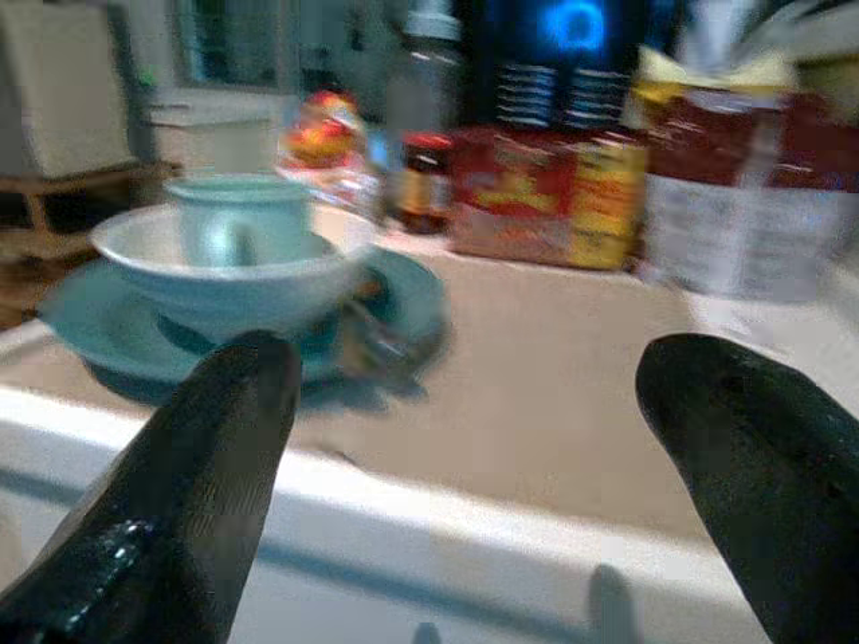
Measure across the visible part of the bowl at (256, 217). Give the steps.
Real span ≈ 7.1 cm
Opposite edges: (182, 224), (309, 213)
Span in the image = √((309 - 182)² + (224 - 213)²) = 127 px
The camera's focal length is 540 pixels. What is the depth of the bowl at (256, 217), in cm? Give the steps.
Distance from the camera = focal length × real span / span in the image = 540 × 7.1 / 127 = 30.2 cm
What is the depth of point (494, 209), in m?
0.529
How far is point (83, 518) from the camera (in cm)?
5.6
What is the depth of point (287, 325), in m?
0.302
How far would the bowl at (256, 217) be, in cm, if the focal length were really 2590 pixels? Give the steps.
Distance from the camera = focal length × real span / span in the image = 2590 × 7.1 / 127 = 144.8 cm
